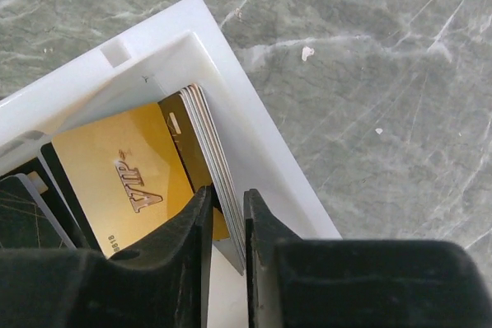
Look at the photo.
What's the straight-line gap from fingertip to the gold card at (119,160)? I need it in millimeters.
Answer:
about 57mm
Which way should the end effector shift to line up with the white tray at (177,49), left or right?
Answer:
left
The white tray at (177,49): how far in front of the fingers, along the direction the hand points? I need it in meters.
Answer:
about 0.019m
